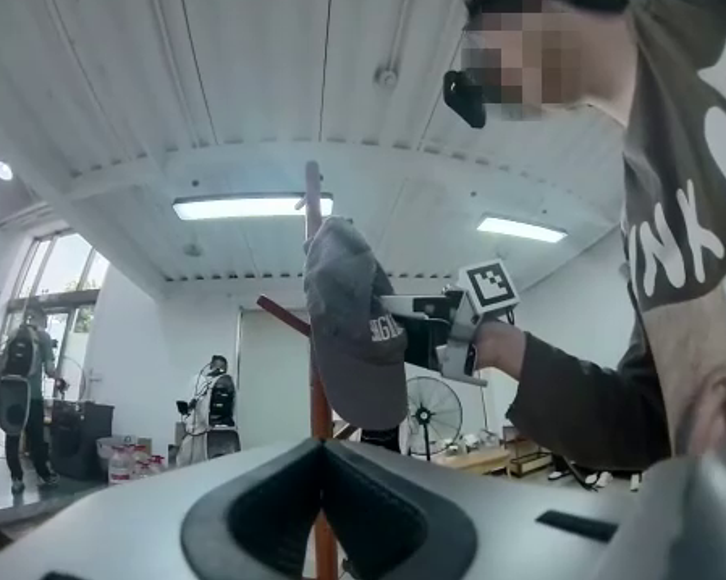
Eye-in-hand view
How far off is the surface at 366,118 from whoever took this picture? Give it in m.

1.54 metres.

How far is the cap seen at 356,332 from me, looking through this camera? Give it in m.

0.25 metres.

I want to know how far the surface at 167,399 is from the camera. Give it in m.

2.25 metres.

Depth of the surface at 301,105 from the viewer? Give it in m.

1.38 metres.

